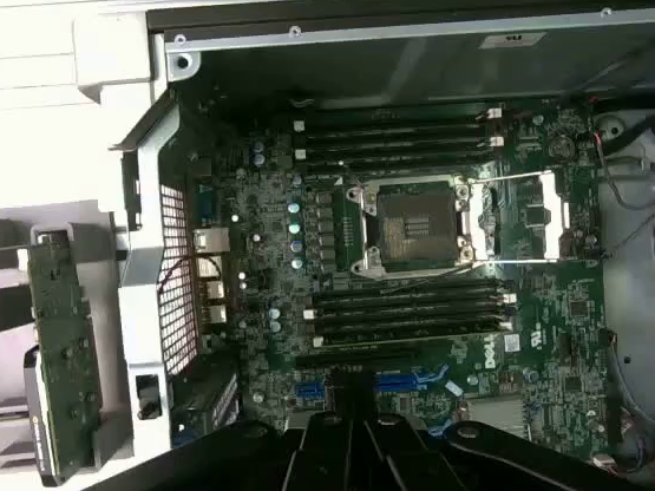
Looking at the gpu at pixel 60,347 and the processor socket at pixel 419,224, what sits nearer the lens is the gpu.
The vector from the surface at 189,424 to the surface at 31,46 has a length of 32.3 centimeters.
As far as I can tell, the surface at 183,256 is 29.9 centimeters from the camera.
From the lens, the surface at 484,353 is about 35.9 centimeters away.
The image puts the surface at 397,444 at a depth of 9.7 centimeters.
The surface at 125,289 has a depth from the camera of 20.1 centimeters.
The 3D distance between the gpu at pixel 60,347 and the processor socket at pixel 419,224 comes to 26.6 centimeters.
